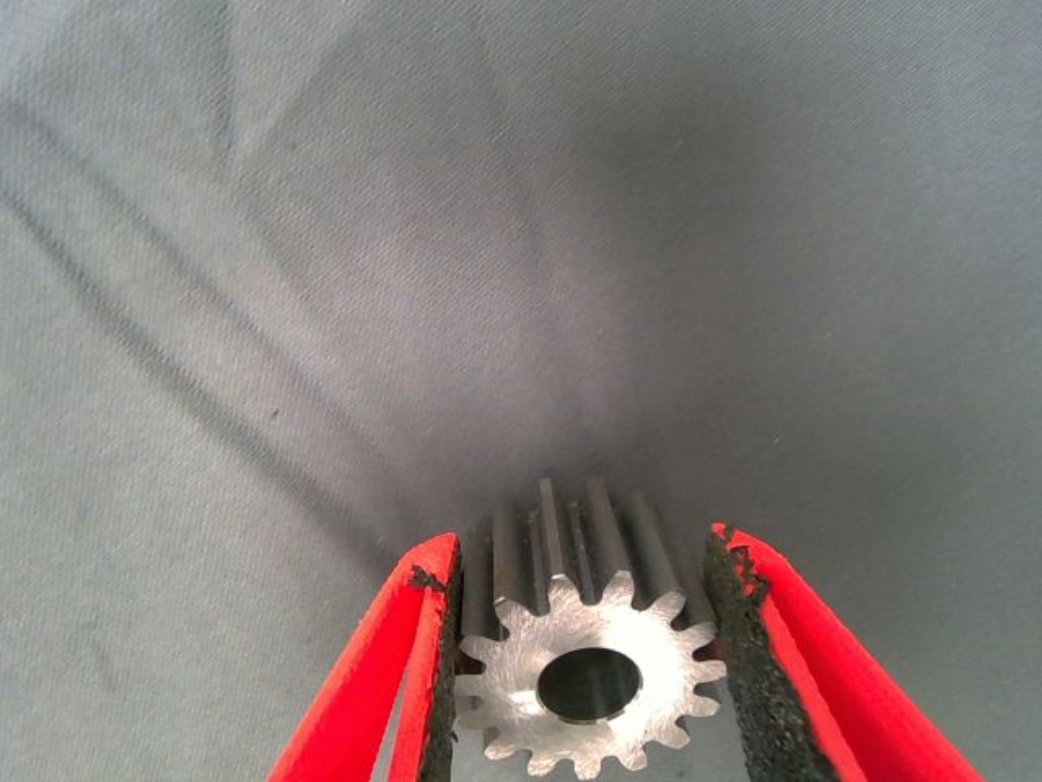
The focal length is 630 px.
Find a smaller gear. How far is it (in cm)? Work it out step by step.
Position in the image: (578, 654)
Edge pixels: (461, 621), (713, 637)
Span in pixels = sqrt((713 - 461)^2 + (637 - 621)^2) = 253 px
Real span ≈ 3.4 cm
Depth = focal length * real span / span in pixels = 630 * 3.4 / 253 = 8.5 cm
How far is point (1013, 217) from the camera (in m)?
0.109
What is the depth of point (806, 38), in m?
0.096
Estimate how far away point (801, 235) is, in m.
0.104
